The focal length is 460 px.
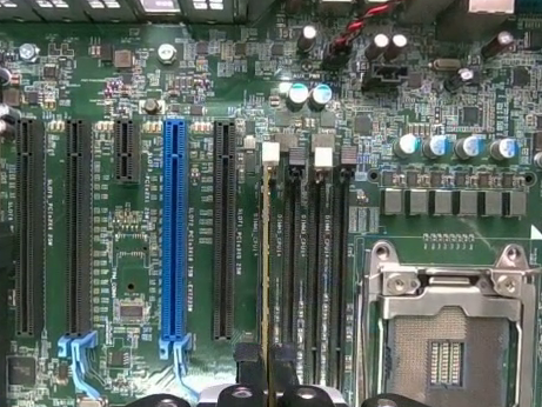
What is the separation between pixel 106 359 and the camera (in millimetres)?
195

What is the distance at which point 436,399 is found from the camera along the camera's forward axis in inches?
7.86

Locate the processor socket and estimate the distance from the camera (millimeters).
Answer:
(446, 358), 200 millimeters

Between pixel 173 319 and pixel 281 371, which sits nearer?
pixel 281 371

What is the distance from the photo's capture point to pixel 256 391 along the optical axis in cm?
11.0

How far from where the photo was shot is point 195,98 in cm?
19.7

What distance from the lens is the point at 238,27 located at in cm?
19.9

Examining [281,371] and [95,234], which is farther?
[95,234]

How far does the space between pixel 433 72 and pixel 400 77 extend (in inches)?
0.88

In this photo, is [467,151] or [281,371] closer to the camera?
[281,371]

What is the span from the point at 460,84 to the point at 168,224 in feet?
0.43

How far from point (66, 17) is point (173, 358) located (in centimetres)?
15.1

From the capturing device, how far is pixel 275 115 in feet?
0.65

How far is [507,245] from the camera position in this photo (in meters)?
0.20

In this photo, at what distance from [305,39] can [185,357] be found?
140 millimetres

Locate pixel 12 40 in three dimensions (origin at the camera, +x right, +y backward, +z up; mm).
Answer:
(-111, -193, 70)

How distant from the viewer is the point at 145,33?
0.20 metres

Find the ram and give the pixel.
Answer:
[267,280]

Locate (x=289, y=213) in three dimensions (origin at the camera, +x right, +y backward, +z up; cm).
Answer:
(0.8, -19.7, -0.4)
